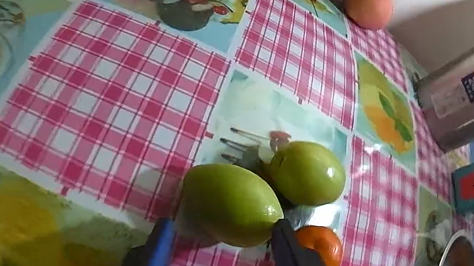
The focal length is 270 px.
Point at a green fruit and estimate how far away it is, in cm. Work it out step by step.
Location: (227, 200)
Endpoints: (209, 235), (249, 171)
Size in pixels = √((249 - 209)² + (235 - 171)²) = 75 px
Real size ≈ 3.6 cm
Depth = focal length · real size / size in pixels = 270 · 3.6 / 75 = 13.0 cm
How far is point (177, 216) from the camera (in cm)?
14.4
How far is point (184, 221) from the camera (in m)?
0.145
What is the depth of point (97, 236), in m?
0.124
